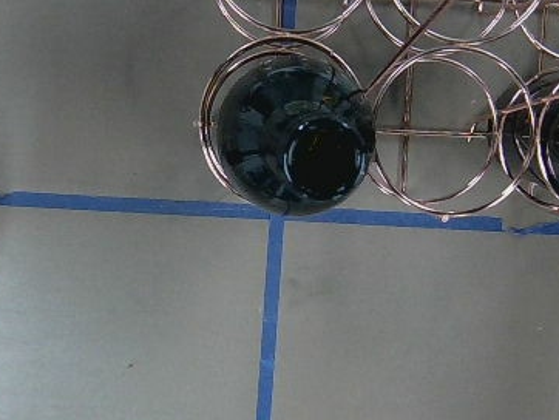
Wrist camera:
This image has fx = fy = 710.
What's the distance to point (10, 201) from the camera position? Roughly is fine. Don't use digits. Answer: Four hundred sixty-nine millimetres.
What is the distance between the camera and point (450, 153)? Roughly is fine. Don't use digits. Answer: Four hundred seventy-seven millimetres.
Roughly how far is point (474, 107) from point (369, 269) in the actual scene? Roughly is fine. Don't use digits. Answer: One hundred twenty-nine millimetres.
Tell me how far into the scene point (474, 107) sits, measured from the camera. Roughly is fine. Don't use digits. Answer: Four hundred seventy-four millimetres.
